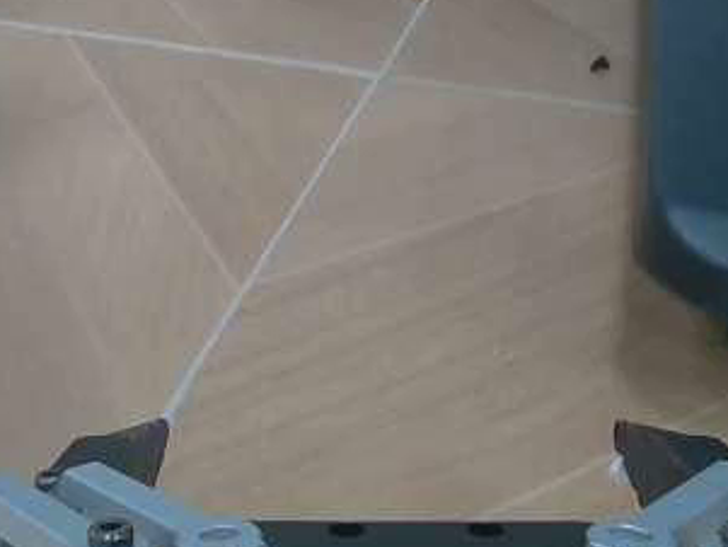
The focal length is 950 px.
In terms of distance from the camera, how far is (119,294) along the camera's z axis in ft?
1.26

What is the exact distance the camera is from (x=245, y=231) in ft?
1.38

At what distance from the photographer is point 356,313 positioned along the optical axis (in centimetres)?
37.7

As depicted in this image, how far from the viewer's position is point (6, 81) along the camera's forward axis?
0.53 meters

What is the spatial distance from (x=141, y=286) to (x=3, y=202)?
0.10 meters

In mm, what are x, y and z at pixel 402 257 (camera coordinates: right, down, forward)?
(17, -7, 406)

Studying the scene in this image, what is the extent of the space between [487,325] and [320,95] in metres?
0.20

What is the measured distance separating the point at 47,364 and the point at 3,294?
5.0cm

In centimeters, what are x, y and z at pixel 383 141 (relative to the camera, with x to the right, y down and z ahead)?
(1.0, -6.7, 48.1)

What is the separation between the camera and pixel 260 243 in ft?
1.36

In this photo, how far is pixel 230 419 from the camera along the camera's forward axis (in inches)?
13.12

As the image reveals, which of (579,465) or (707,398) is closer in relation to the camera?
(579,465)

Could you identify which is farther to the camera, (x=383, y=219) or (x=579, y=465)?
(x=383, y=219)

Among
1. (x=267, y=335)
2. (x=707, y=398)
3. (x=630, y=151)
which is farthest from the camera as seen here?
(x=630, y=151)

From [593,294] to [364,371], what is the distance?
10.3cm

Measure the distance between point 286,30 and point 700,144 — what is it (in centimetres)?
33.5

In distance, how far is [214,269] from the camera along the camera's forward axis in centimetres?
39.8

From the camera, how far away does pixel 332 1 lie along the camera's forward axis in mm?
621

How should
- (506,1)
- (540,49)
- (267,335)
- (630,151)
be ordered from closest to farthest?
(267,335) → (630,151) → (540,49) → (506,1)

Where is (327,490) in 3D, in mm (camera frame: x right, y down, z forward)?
(-12, 70, 310)

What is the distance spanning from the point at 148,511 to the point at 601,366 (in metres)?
0.25

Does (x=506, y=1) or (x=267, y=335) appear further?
(x=506, y=1)

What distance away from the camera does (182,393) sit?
1.124 feet
